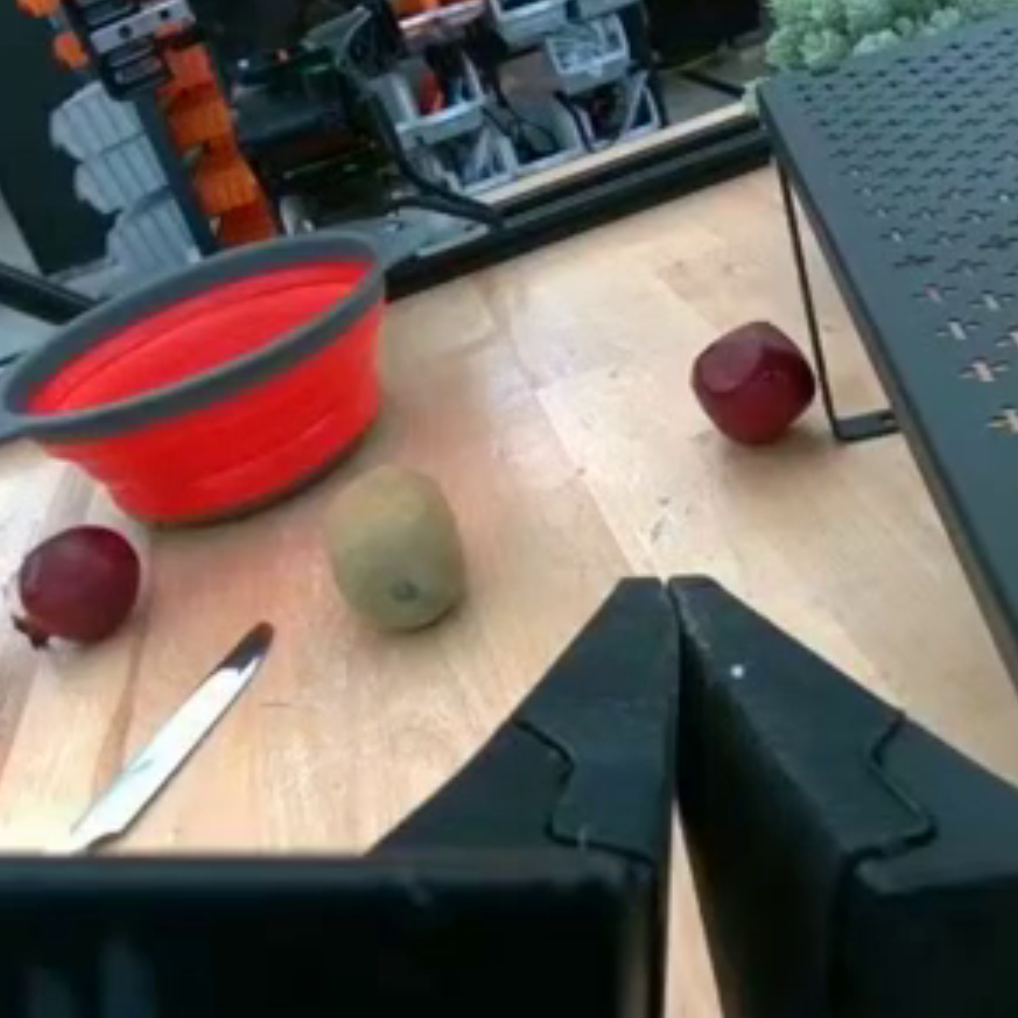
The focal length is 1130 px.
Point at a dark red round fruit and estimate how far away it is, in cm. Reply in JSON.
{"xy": [82, 564], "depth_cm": 45.4}
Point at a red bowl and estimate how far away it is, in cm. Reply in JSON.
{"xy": [201, 390], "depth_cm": 46.3}
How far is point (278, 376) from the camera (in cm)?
48.1
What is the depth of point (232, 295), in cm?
61.4
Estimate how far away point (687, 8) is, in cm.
246.4
